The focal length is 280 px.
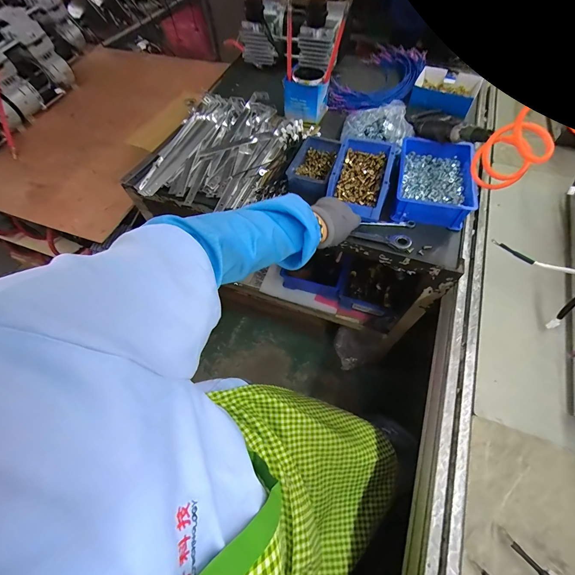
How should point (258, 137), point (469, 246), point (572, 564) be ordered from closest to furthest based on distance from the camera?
point (572, 564) → point (469, 246) → point (258, 137)

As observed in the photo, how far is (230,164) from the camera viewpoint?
66.9 centimetres

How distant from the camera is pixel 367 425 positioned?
59.6cm

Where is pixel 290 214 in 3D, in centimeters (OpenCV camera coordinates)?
(0.4, -10.5, 41.0)

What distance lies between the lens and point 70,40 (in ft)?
3.83

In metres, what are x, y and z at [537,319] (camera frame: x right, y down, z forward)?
(0.437, 0.056, 0.494)

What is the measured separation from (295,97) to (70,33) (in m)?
1.15

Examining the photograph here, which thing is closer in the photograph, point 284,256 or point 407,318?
point 284,256

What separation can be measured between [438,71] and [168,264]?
95.3 centimetres

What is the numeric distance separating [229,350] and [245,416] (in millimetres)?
840

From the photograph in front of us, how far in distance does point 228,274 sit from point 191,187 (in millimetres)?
366

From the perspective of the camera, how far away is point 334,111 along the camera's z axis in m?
0.80

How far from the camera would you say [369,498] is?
1.775 feet

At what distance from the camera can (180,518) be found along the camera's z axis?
16.3 centimetres

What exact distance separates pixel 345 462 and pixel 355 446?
0.107 feet

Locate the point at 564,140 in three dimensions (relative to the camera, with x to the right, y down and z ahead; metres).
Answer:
(0.676, -0.359, 0.687)

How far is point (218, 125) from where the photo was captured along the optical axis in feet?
2.33

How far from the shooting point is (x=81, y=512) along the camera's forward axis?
0.388 feet

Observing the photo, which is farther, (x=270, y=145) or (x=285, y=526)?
(x=270, y=145)

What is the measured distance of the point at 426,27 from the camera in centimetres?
143.9

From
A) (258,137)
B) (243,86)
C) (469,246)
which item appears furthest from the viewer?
(243,86)

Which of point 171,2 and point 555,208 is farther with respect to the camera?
point 171,2
